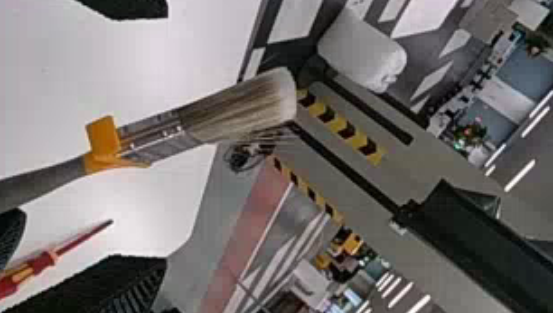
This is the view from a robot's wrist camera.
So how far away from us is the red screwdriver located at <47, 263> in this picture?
About 0.620 meters
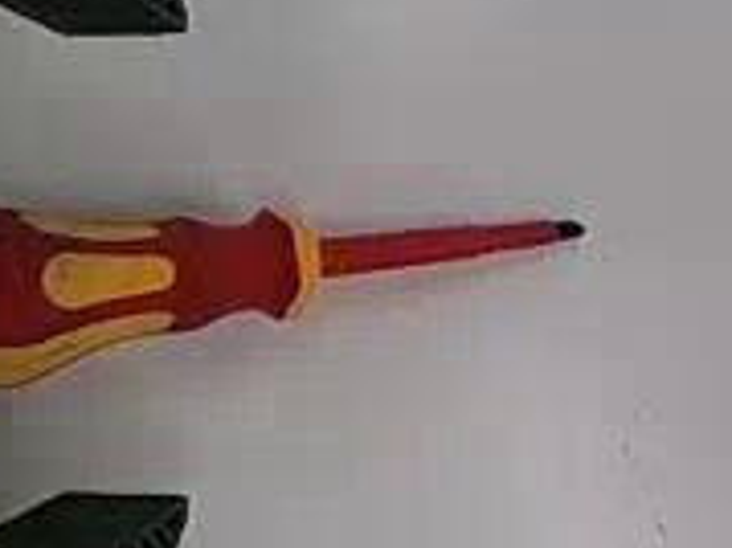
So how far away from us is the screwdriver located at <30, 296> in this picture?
About 0.168 meters
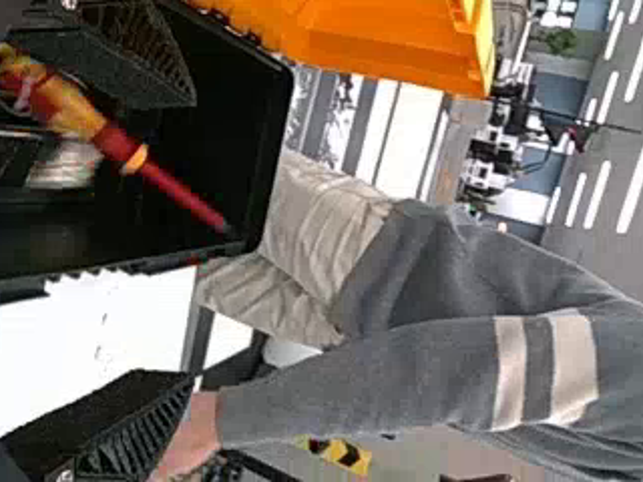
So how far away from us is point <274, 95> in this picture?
About 0.412 meters
